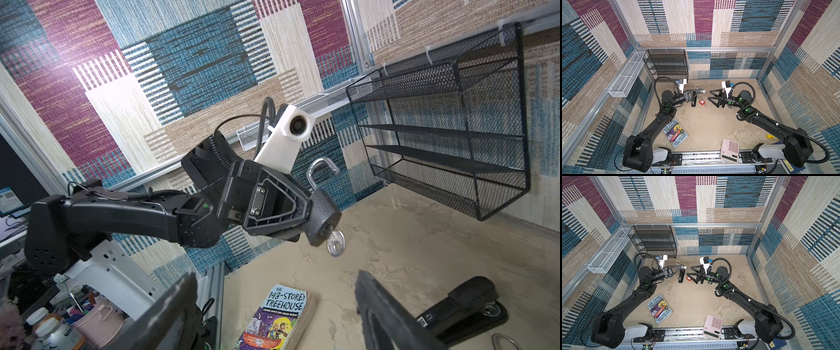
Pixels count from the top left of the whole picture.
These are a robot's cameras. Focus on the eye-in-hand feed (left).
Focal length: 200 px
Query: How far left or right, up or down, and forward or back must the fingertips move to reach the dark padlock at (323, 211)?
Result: 35 millimeters to the right, 1 millimeter up, 52 millimeters forward
